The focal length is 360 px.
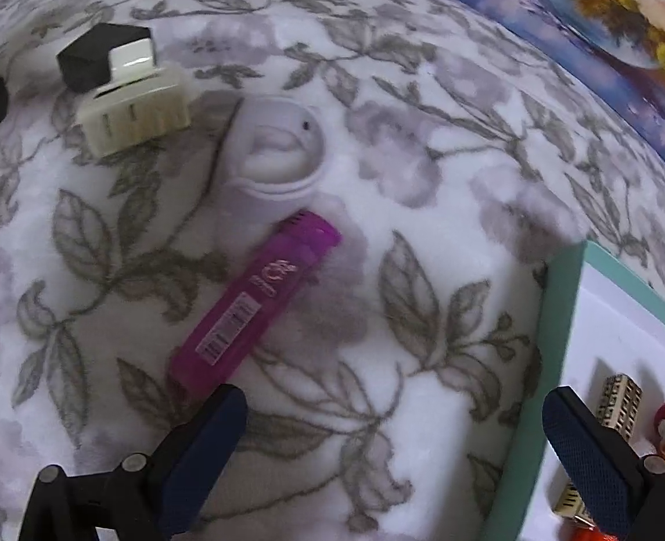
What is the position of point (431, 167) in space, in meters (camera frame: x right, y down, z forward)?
(0.049, -0.053, 0.172)

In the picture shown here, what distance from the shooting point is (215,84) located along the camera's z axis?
0.555 feet

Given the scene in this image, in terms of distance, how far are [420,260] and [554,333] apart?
6.8cm

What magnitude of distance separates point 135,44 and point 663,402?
0.373 m

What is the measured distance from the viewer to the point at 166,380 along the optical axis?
114mm

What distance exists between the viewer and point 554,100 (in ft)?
0.780

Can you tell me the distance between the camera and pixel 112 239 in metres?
0.128

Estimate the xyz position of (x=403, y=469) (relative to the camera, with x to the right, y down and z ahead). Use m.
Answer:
(0.024, 0.074, 0.117)

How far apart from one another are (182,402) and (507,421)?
0.429 ft

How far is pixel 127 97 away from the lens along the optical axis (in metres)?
0.121

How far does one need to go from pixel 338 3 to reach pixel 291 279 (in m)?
0.238

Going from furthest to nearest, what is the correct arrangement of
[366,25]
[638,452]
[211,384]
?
[366,25] > [638,452] > [211,384]

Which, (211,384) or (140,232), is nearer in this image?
(211,384)

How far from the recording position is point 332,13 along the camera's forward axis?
0.217m

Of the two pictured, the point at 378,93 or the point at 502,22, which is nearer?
the point at 378,93

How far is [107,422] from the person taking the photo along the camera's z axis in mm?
103

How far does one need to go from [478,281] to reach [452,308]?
21mm

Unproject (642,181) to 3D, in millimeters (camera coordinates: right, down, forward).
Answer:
(283, -88, 231)

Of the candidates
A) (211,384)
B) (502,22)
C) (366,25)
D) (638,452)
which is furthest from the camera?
(502,22)

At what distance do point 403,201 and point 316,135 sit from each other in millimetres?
50

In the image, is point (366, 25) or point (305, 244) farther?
point (366, 25)

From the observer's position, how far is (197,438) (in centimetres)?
8.1

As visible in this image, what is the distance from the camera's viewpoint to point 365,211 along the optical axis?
15.5 centimetres
